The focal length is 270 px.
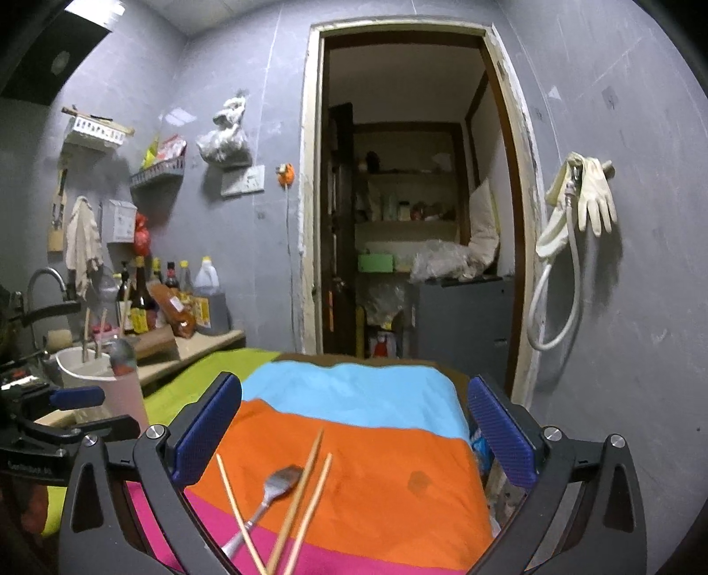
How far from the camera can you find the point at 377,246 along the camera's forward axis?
206.9cm

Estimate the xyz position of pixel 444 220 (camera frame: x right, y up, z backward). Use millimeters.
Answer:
(707, 563, -1923)

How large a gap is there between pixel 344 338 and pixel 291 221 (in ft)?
2.998

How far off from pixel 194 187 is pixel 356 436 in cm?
98.9

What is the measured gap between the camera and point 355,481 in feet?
0.768

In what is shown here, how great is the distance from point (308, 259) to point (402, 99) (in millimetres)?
1735

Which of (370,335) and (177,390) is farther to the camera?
(370,335)

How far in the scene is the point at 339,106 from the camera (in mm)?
1471

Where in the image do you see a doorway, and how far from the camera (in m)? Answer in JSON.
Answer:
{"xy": [411, 222], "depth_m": 1.996}

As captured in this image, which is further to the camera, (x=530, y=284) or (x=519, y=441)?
(x=530, y=284)

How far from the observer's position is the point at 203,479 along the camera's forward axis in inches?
8.31

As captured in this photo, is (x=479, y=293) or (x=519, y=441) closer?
(x=519, y=441)

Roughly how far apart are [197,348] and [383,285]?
1.537 metres

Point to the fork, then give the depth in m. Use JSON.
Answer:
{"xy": [273, 487], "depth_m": 0.207}

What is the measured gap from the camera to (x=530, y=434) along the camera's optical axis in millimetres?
61

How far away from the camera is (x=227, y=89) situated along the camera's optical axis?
30.54 inches

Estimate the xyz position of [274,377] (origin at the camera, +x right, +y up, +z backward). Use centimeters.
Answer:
(-13.7, -14.6, -45.5)

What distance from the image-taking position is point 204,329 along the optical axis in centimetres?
77.9

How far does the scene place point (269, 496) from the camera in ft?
0.643
